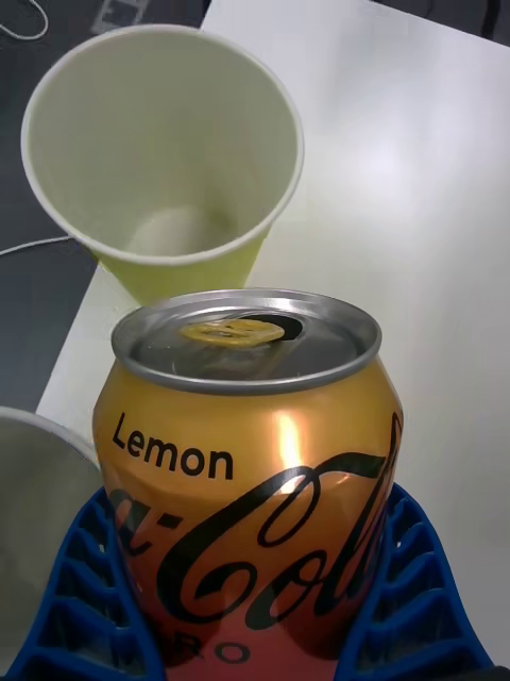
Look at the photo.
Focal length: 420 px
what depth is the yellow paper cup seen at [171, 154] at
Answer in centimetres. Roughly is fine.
45 cm
